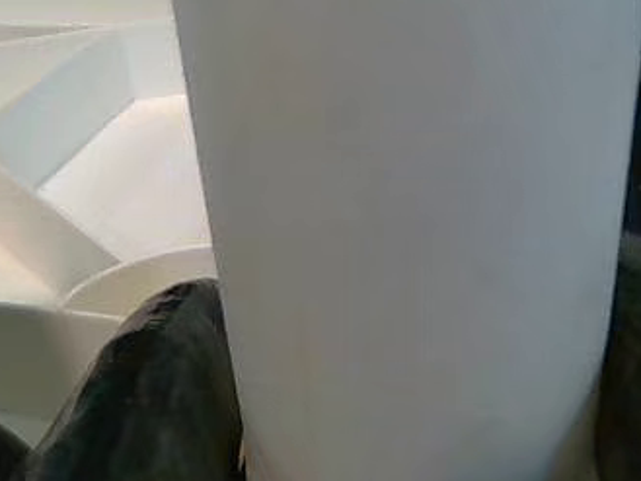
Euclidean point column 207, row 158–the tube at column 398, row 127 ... 16 mm
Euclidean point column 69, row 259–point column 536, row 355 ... 165 mm
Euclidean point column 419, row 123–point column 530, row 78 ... 8 mm
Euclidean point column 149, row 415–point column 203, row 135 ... 24 mm
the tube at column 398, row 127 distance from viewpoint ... 54 mm
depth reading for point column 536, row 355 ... 62 mm
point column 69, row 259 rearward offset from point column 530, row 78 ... 152 mm
